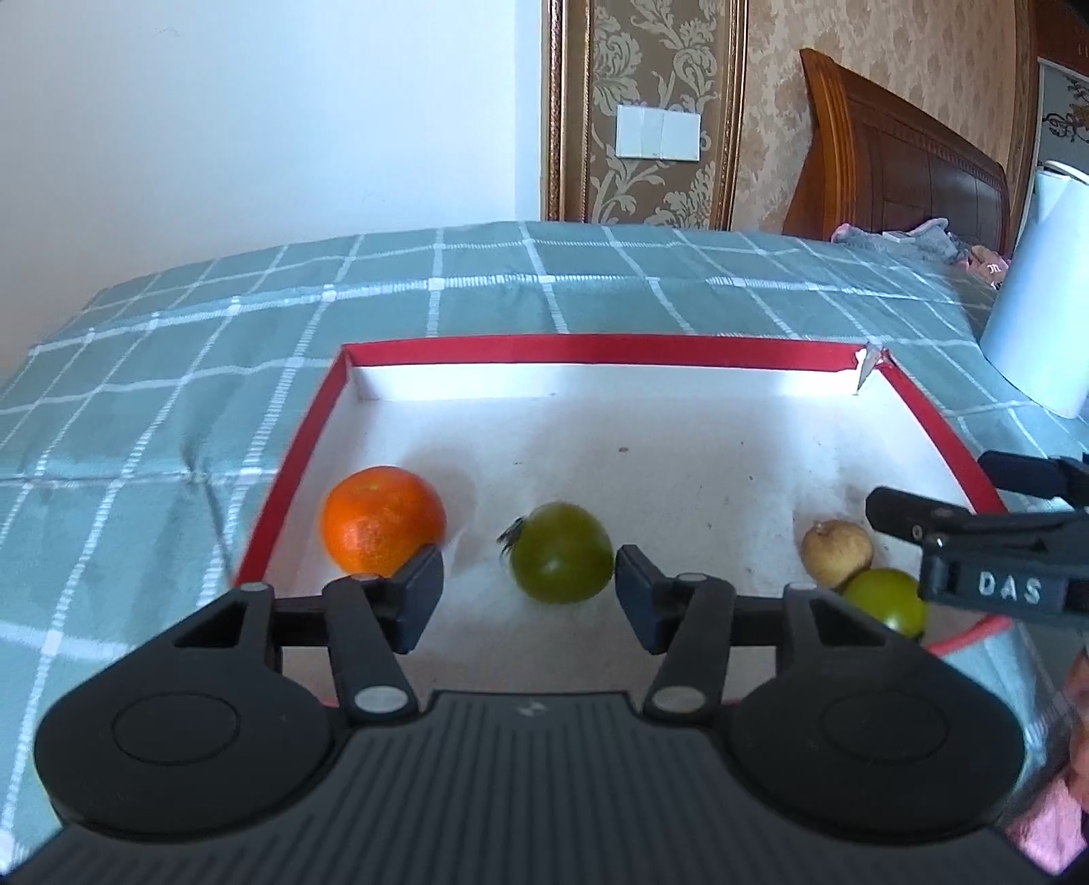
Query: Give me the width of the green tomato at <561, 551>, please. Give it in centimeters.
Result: 3.3 centimeters.
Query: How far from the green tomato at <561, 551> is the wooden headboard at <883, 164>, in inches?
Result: 51.0 inches.
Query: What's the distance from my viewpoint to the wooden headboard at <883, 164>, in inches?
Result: 34.4 inches.
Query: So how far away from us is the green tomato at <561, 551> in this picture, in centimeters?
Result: 15.4 centimeters.
